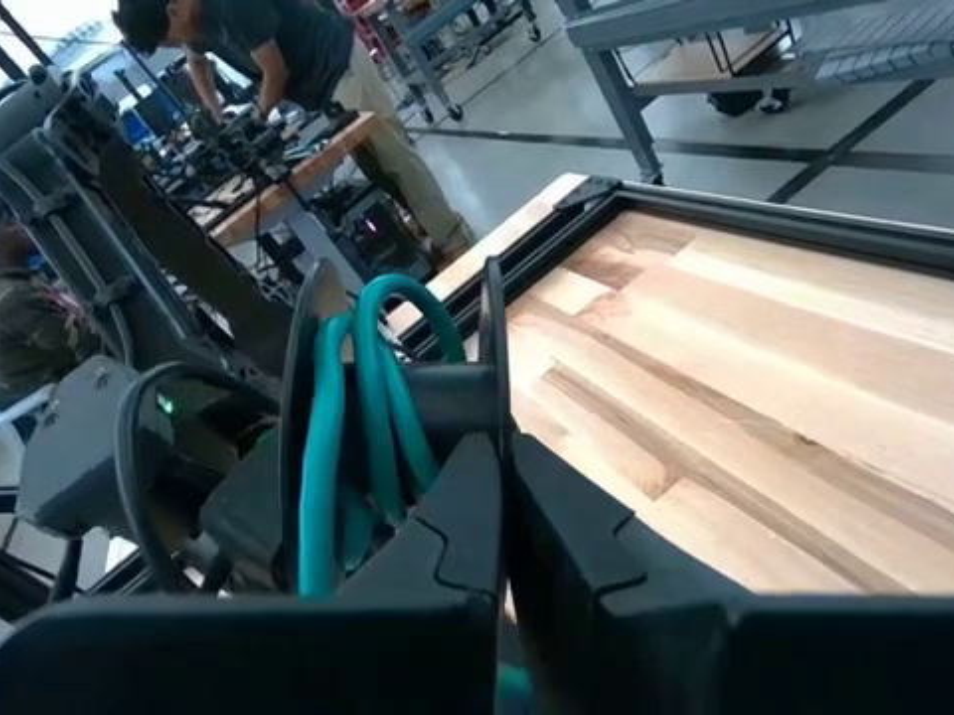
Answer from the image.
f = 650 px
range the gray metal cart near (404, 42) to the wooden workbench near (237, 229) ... 343.9 centimetres
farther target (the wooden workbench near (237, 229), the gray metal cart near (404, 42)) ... the gray metal cart
